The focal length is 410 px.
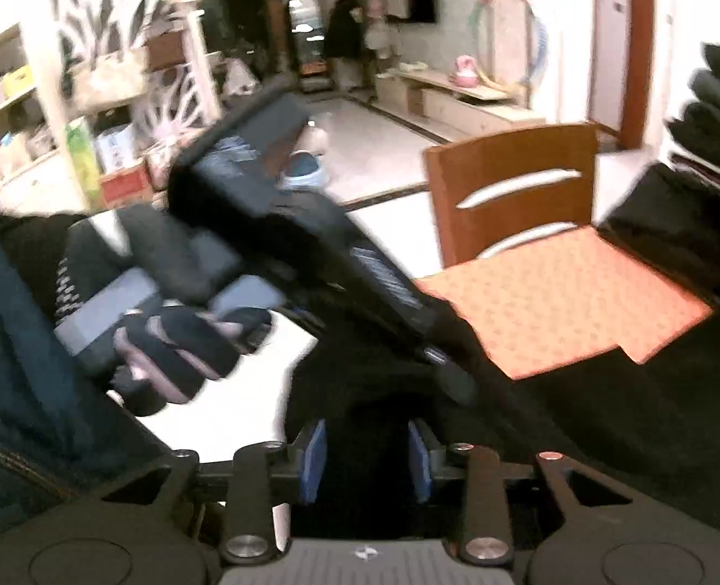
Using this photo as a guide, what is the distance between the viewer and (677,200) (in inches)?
19.65

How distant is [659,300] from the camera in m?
0.459

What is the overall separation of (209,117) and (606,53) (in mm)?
3356

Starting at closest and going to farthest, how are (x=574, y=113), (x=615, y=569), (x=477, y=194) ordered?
(x=615, y=569), (x=477, y=194), (x=574, y=113)

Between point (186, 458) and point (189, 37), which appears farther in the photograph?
point (189, 37)

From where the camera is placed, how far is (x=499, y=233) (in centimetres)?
72.4

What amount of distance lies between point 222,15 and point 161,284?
508.8 centimetres

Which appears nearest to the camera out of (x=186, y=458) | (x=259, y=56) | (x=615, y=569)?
(x=615, y=569)

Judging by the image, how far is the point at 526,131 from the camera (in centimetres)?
67.1

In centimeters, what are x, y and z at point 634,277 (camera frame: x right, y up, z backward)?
(40.0, 3.1, -50.0)

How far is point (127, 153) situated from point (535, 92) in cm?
266.3

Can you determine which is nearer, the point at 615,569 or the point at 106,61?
the point at 615,569

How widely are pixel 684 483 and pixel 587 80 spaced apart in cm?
301.3

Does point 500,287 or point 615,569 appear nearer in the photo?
point 615,569

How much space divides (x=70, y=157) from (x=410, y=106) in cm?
309.8

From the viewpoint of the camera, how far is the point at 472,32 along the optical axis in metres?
2.847

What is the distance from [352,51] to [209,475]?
5003 mm

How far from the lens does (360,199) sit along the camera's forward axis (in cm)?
239.2

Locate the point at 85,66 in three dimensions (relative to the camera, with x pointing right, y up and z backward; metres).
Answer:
(-1.350, 1.158, -1.446)

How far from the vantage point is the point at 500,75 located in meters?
2.777

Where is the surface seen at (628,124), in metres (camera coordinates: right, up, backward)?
(2.445, 1.619, -2.943)

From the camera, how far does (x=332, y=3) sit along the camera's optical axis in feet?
13.151

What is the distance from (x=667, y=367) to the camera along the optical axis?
0.346m
